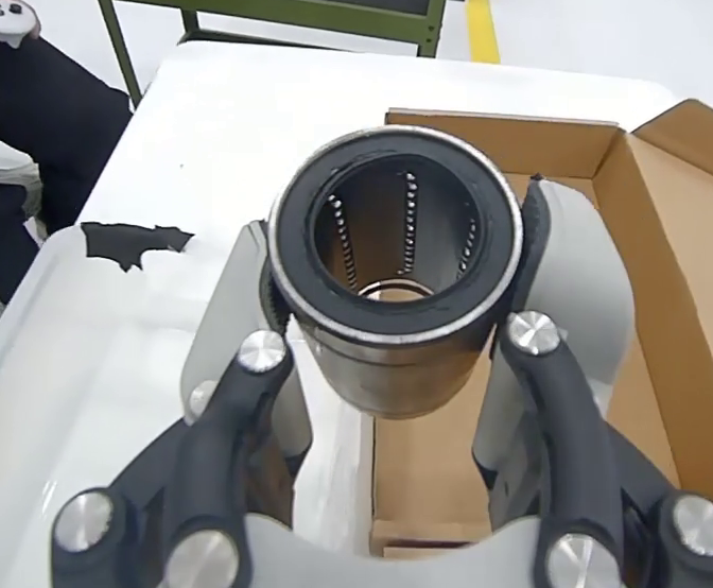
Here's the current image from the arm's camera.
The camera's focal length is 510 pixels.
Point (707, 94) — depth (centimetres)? 147.5 cm
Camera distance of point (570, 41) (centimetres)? 161.5 cm
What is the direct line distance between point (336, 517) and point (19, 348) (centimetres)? 20.2 cm
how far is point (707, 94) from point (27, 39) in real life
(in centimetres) 182.0 cm
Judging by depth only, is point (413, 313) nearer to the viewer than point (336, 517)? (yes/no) yes
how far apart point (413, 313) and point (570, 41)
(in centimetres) 190.3 cm
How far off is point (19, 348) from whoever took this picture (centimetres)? 30.2 cm
